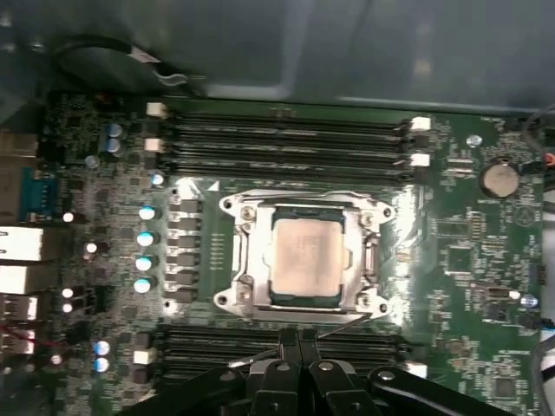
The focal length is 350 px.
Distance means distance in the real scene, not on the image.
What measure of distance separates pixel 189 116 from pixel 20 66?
81 mm

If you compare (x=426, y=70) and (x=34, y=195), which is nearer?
(x=426, y=70)

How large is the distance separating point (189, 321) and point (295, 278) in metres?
0.067

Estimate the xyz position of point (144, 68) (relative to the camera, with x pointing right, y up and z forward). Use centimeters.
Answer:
(-6.7, 7.3, 17.5)

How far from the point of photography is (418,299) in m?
0.202

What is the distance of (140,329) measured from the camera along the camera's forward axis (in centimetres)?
19.8

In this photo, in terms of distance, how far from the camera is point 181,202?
0.643 feet

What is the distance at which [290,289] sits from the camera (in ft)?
0.634

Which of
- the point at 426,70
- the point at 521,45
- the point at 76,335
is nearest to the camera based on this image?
the point at 521,45

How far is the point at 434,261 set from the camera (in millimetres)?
203

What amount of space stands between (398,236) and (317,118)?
8.5cm

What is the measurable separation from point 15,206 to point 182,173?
91mm

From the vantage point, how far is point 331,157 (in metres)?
0.203

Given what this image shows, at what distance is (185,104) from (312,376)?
0.164 metres

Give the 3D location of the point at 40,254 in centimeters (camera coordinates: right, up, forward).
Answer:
(-11.9, -2.2, 17.2)

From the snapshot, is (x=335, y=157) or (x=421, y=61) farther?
(x=335, y=157)

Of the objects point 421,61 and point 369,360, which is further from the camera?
point 369,360

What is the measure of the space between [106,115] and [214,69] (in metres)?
0.075

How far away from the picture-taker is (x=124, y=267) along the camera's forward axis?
7.85 inches

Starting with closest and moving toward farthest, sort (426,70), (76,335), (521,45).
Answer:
(521,45)
(426,70)
(76,335)

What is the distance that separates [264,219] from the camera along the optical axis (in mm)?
196

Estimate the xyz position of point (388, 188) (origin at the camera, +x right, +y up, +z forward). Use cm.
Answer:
(6.7, 1.4, 20.4)

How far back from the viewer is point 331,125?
8.02 inches
